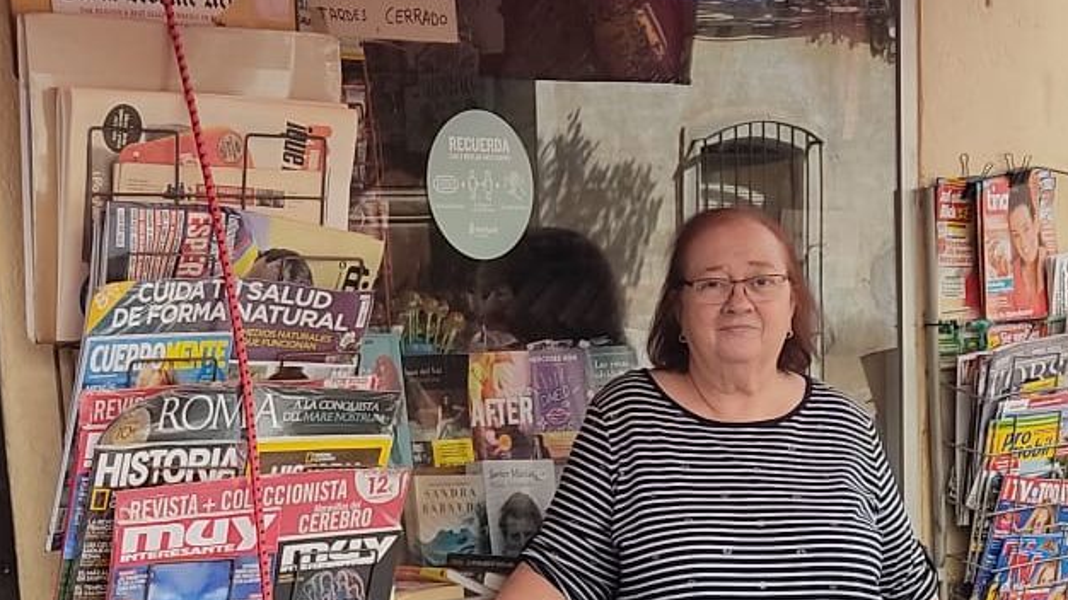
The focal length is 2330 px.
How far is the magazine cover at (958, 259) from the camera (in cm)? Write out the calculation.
Edge pixels: (954, 177), (958, 323)
Physical size ~ 31.4 cm
Size in the image = sqrt((958 - 954)**2 + (323 - 177)**2) = 146 px
Depth = focal length * physical size / size in the image = 2330 * 31.4 / 146 = 501.1 cm
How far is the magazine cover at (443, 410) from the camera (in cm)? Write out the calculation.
Edge pixels: (435, 352), (442, 467)
Physical size ~ 21.2 cm
Size in the image = sqrt((442 - 435)**2 + (467 - 352)**2) = 115 px
Depth = focal length * physical size / size in the image = 2330 * 21.2 / 115 = 429.5 cm
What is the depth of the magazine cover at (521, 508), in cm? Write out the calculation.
Edge pixels: (516, 459), (516, 557)
Physical size ~ 18.4 cm
Size in the image = 557 - 459 = 98 px
Depth = focal length * physical size / size in the image = 2330 * 18.4 / 98 = 437.5 cm
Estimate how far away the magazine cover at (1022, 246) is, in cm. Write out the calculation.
Edge pixels: (1018, 170), (1020, 323)
Physical size ~ 33.6 cm
Size in the image = sqrt((1020 - 1018)**2 + (323 - 170)**2) = 153 px
Depth = focal length * physical size / size in the image = 2330 * 33.6 / 153 = 511.7 cm
